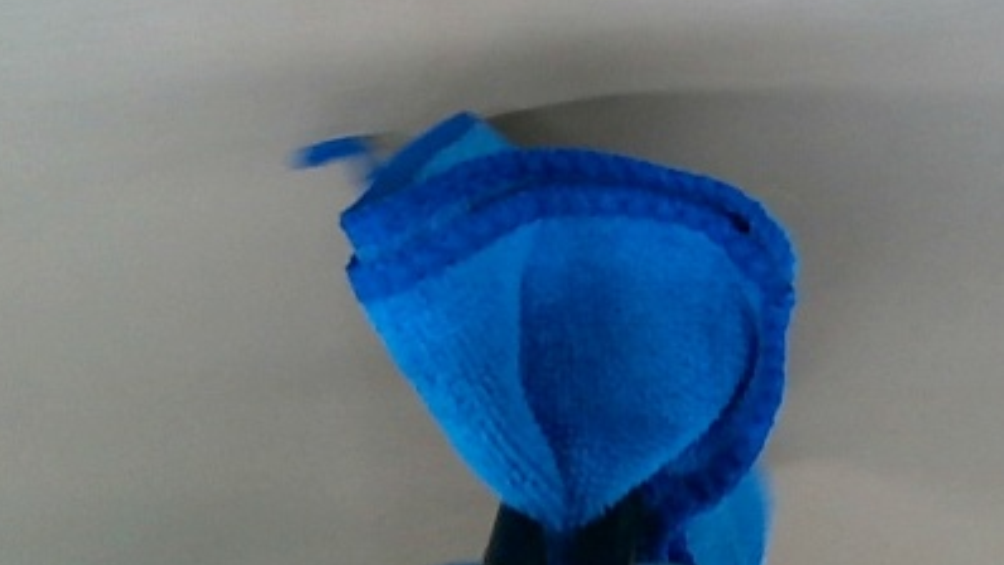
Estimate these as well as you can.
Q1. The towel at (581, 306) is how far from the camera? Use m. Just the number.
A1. 0.156

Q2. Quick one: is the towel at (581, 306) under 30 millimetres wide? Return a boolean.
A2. false

